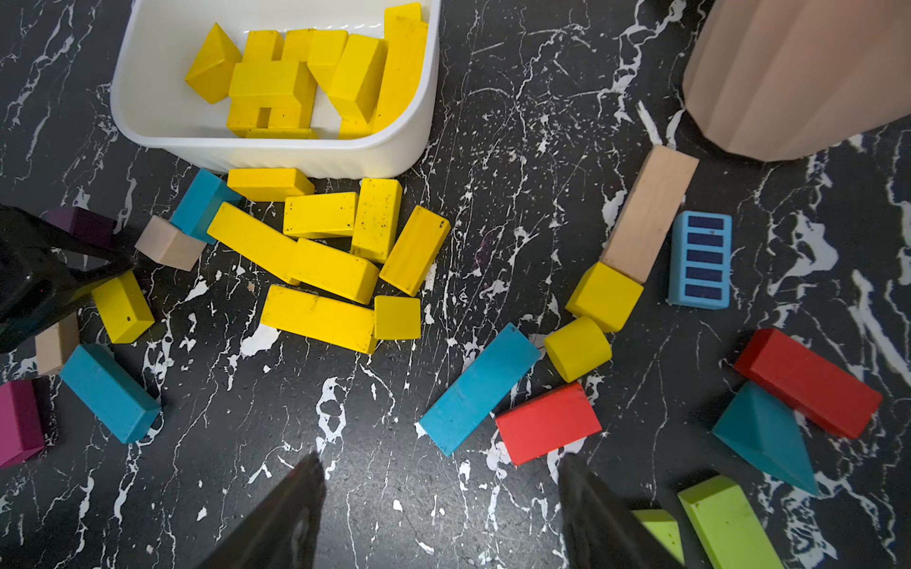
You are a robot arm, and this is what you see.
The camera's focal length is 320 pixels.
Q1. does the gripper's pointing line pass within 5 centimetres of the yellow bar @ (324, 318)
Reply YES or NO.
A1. NO

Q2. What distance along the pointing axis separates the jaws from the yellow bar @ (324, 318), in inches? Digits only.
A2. 5.5

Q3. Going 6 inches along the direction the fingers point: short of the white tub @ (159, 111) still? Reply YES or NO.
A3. YES

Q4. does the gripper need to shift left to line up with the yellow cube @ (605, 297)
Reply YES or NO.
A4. NO

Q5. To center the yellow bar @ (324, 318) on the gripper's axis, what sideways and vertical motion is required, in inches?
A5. left: 3.5, then down: 1.5

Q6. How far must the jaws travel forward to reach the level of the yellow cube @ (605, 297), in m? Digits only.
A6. 0.112

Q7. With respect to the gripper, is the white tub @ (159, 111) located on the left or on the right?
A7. left

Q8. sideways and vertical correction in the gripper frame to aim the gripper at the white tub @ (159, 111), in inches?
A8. left: 9.1, then up: 3.6

